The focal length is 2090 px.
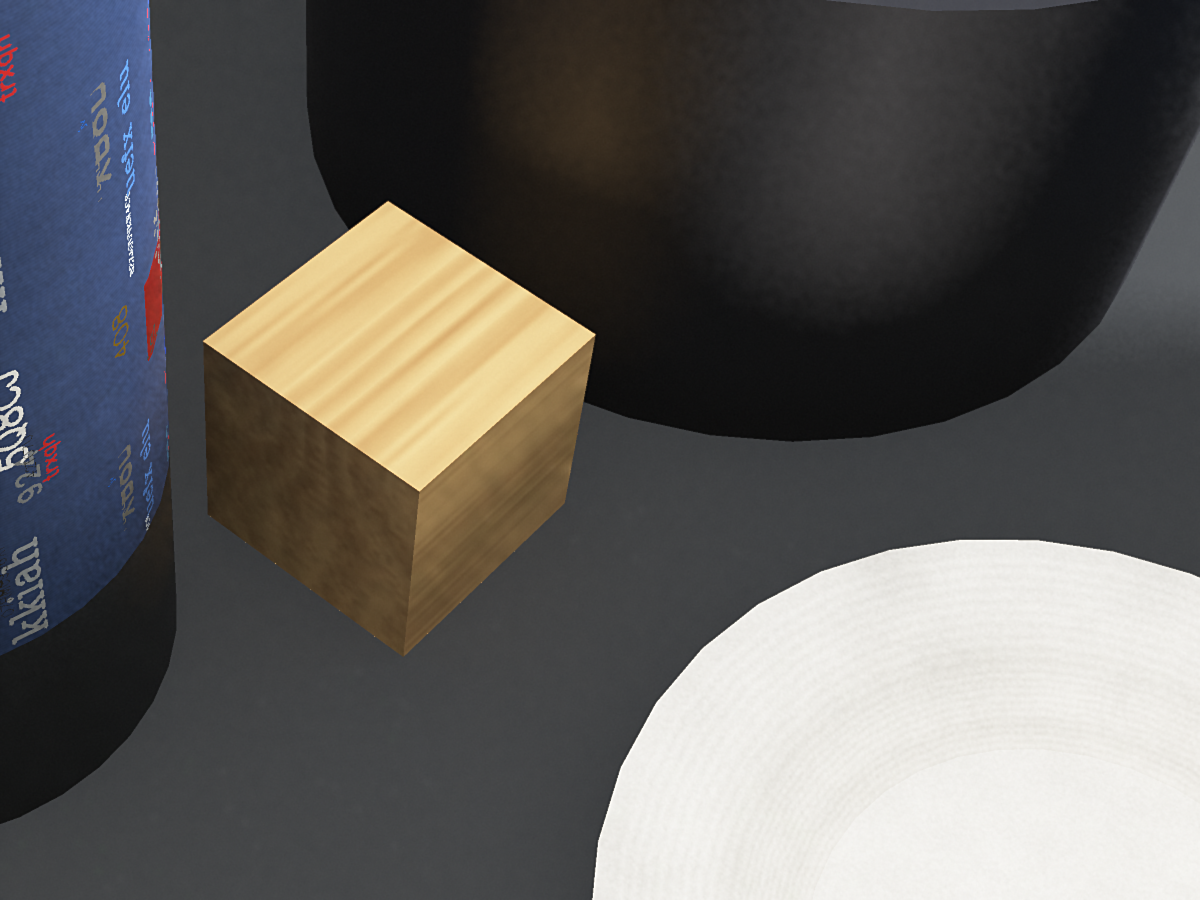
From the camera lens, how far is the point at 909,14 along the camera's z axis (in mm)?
286

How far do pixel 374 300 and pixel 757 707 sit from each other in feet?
0.272

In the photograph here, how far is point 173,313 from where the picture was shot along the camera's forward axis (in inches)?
14.17

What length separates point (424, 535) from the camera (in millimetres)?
300

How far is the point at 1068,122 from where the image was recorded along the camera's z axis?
0.311m

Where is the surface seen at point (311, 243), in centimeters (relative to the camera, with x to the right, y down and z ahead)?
(-5.2, -3.7, 37.5)

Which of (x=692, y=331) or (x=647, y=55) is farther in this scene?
(x=692, y=331)

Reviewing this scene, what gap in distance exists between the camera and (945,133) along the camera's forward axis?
30.5 centimetres

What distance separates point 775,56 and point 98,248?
4.17 inches

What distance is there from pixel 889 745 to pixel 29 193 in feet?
0.521

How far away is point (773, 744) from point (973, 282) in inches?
3.30

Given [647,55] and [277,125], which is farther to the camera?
[277,125]

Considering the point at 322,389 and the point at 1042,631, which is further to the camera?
the point at 1042,631

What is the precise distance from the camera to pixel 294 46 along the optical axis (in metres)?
0.409

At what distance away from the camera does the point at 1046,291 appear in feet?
1.145

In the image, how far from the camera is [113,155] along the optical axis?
22.6 cm

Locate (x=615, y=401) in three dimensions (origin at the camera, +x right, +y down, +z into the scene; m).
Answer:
(0.003, -0.008, 0.356)
